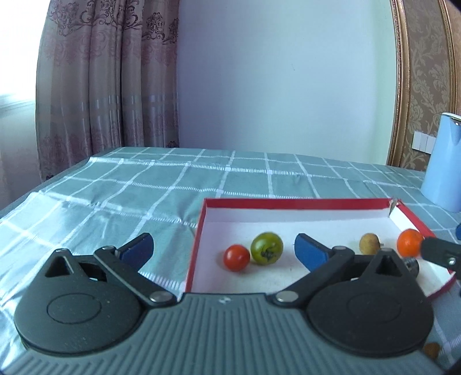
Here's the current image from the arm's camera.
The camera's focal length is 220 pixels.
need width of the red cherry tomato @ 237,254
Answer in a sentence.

My estimate is 2.6 cm.

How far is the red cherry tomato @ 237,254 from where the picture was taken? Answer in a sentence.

The camera is 20.3 cm from the red cherry tomato @ 237,254.

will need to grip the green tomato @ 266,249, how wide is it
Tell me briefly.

Probably around 3.4 cm.

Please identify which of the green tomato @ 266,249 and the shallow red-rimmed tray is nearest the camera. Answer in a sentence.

The green tomato is closer.

